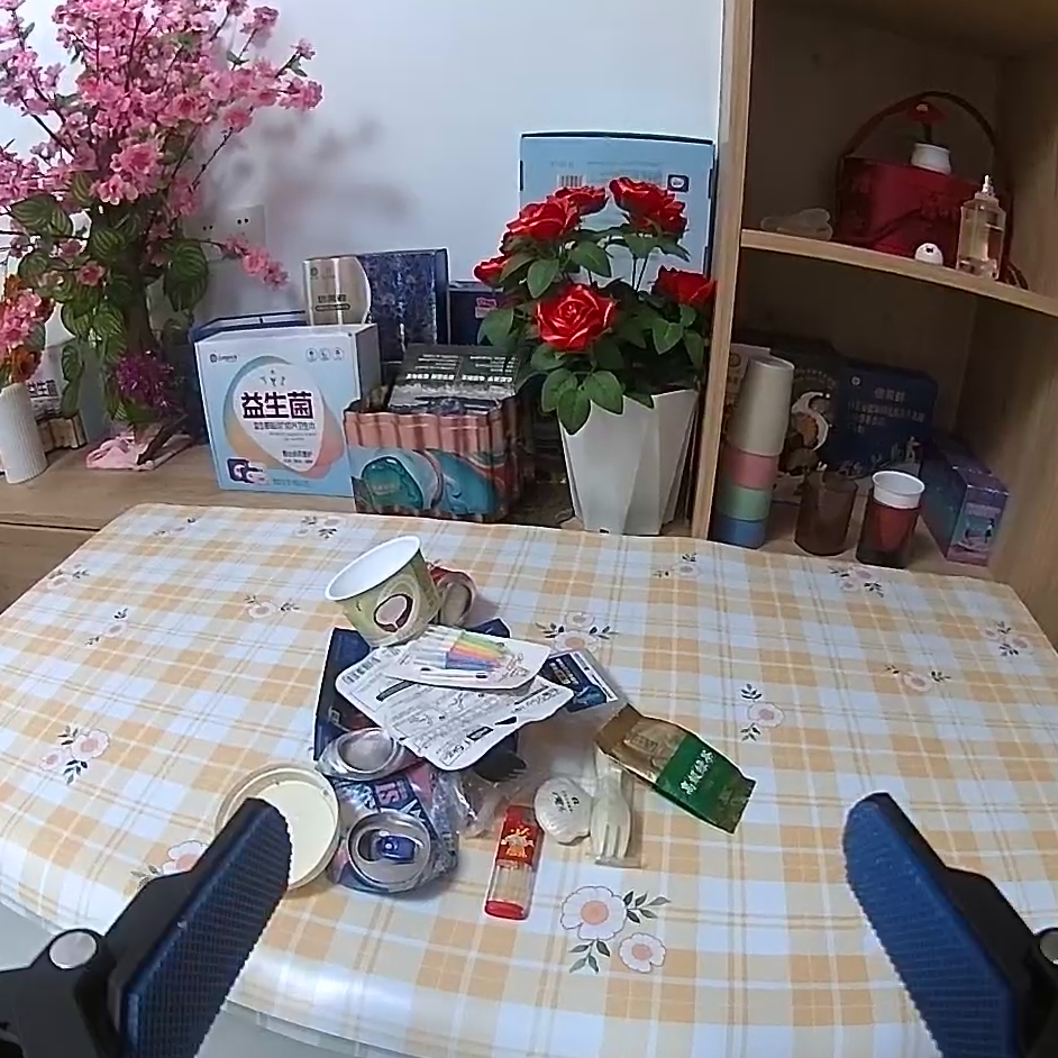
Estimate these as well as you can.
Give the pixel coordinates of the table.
(793, 972)
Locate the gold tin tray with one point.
no gold tin tray in view
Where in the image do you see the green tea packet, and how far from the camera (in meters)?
(686, 769), 0.465 m
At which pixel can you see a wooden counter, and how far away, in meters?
(7, 505), 0.970 m
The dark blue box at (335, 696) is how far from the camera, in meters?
0.488
